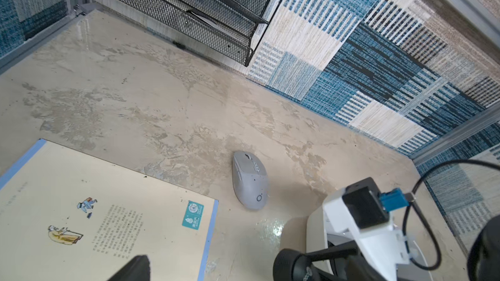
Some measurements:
Quick one: the grey mouse near [250, 181] or the book near [90, 224], which is farther out from the camera?
the grey mouse
How much jaw opening does the grey mouse near [250, 181] require?
approx. 6.2 cm
What does the grey mouse near [250, 181] measure lengthwise?
approx. 10.2 cm
